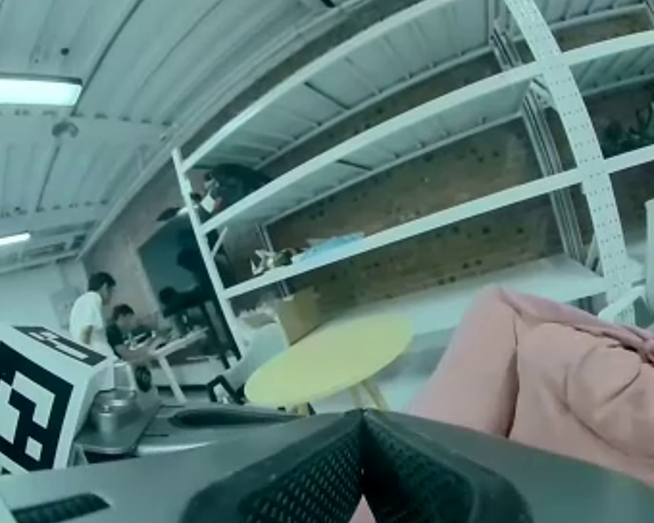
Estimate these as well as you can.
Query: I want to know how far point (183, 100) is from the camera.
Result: Looking through the camera, point (183, 100) is about 2523 mm away.
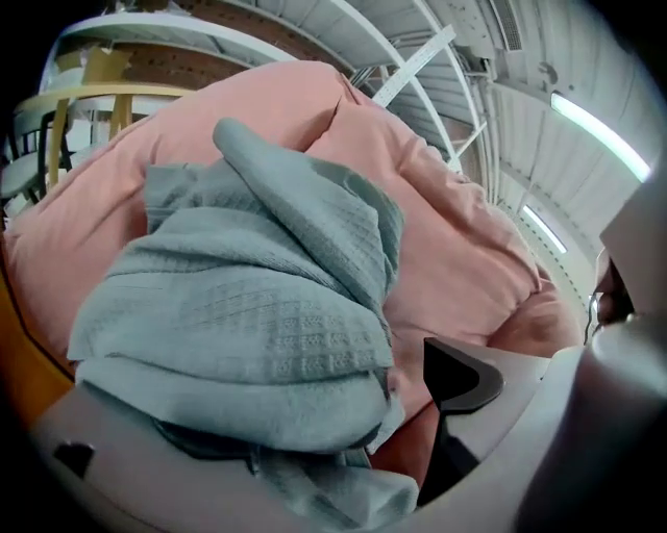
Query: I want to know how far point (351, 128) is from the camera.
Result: Looking through the camera, point (351, 128) is about 144 mm away.
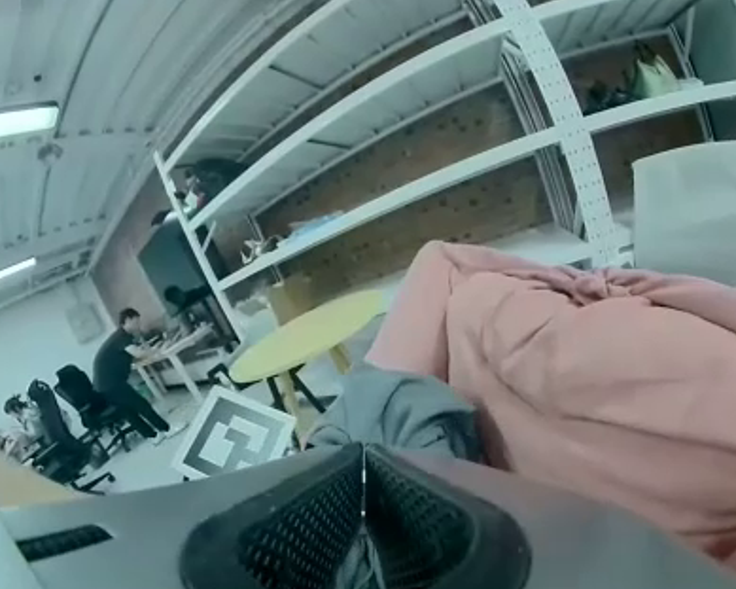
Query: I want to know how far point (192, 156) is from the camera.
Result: Looking through the camera, point (192, 156) is about 1542 mm away.
